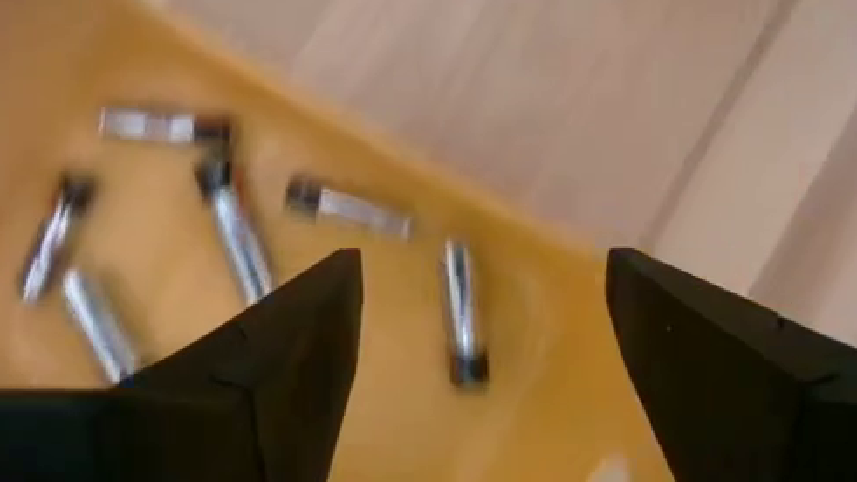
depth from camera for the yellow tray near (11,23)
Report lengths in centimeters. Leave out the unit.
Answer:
18.5
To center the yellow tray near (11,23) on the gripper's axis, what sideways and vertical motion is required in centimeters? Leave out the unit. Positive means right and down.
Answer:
[-15.0, -4.0]
